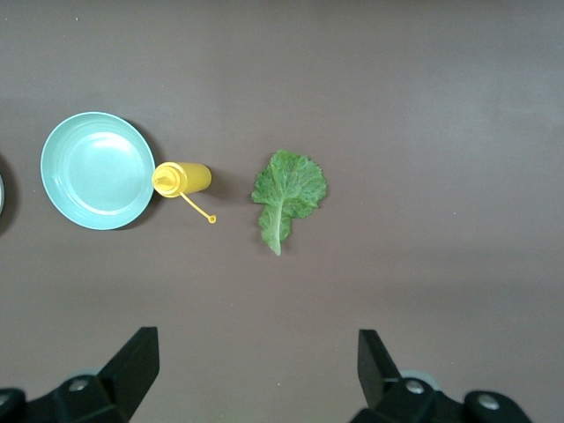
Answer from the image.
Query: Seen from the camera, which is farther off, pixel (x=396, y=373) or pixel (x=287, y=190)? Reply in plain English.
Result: Pixel (x=287, y=190), I'd say.
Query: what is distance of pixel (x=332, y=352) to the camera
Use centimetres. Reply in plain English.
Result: 63.2 centimeters.
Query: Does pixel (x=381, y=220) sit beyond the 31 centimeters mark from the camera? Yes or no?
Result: Yes.
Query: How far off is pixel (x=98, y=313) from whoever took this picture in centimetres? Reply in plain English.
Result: The depth is 63.8 centimeters.
